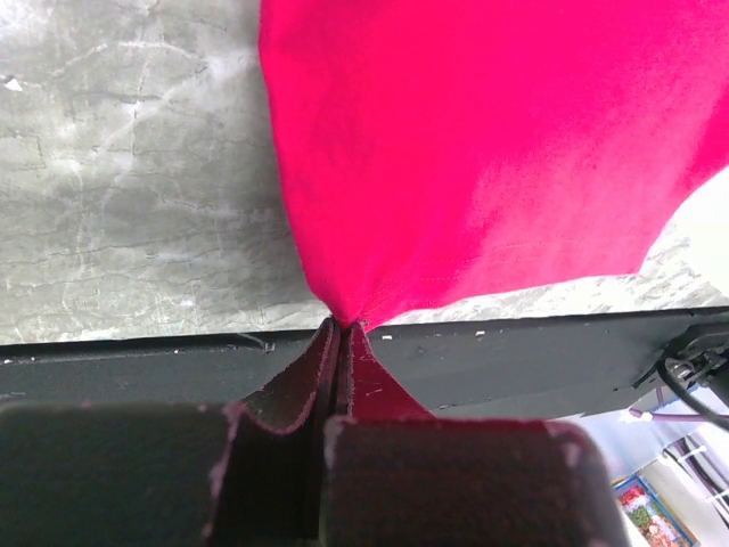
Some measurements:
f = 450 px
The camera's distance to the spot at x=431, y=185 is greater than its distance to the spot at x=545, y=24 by 23 mm.
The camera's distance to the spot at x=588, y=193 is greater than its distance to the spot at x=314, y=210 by 38 mm.
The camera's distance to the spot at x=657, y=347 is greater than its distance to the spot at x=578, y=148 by 167 mm.
